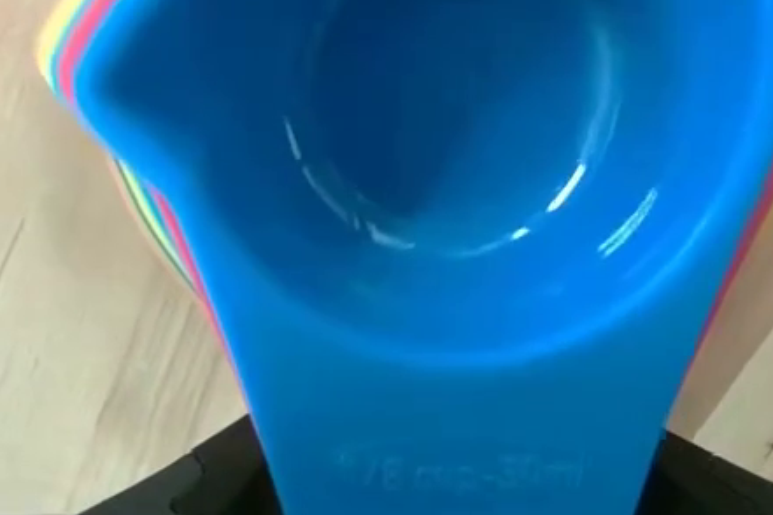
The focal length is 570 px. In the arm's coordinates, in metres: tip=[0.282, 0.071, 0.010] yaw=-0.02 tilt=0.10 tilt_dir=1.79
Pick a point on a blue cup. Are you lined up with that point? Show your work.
Blue cup: pixel (458, 165)
Going straight down, the gripper lands at: (442, 410)
Gap right in the picture ≈ 0.000 m
Gap up in the picture ≈ 0.046 m
Picture right, in the arm's axes = (cos(yaw), sin(yaw)) = (cos(-0.02), sin(-0.02)) = (1.000, -0.020)
Picture up, in the arm's axes = (-sin(yaw), cos(yaw)) = (0.020, 1.000)
Move = gap right × picture right + gap up × picture up = 0.000 × (1.000, -0.020) + 0.046 × (0.020, 1.000) = (0.001, 0.046) m
Target = tip + move = (0.282, 0.071) + (0.001, 0.046) = (0.283, 0.117) m
Length of the move = √(0.001² + 0.046²) = 0.046 m
Lined up (within 0.02 m)? 0.046 ≥ 0.02, so no
